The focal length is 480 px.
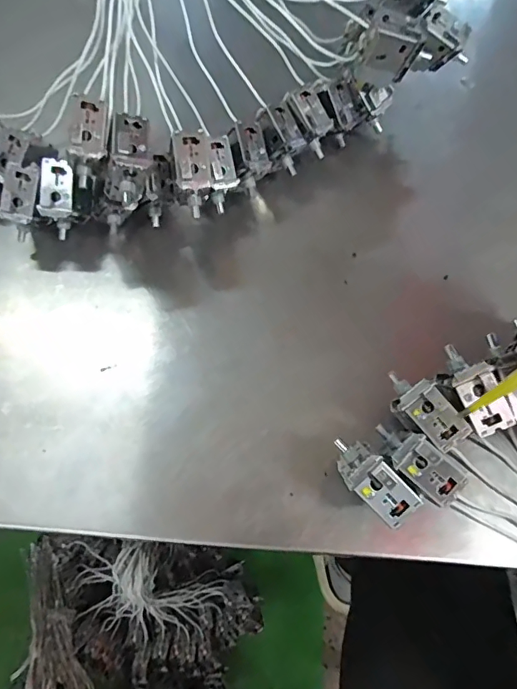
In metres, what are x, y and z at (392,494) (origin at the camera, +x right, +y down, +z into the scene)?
(0.071, 0.079, 0.251)

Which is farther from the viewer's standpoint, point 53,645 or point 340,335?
point 53,645

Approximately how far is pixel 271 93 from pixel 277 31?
0.044m

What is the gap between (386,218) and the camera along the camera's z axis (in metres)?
0.402

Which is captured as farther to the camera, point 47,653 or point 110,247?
point 47,653

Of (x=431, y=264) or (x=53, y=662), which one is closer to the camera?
(x=431, y=264)

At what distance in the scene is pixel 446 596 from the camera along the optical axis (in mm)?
444

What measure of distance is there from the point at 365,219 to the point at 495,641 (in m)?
0.389

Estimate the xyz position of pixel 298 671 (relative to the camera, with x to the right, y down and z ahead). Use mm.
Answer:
(68, 550, 800)

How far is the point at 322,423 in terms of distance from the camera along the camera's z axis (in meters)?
0.316

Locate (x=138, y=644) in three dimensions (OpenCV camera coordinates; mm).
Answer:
(-192, 483, 765)

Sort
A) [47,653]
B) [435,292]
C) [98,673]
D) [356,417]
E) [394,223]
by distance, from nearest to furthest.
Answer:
[356,417] → [435,292] → [394,223] → [47,653] → [98,673]

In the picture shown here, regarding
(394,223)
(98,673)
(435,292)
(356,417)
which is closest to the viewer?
(356,417)

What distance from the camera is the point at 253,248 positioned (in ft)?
1.211

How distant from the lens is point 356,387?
1.043 feet

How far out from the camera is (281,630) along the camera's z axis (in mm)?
824

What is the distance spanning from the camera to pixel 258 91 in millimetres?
400

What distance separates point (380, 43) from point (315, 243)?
14.5 cm

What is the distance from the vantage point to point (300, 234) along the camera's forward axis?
381 millimetres

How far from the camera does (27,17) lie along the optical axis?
2.765ft

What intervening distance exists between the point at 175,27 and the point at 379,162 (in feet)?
0.653

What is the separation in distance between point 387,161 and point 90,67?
256 mm

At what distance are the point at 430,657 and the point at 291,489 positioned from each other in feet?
0.867
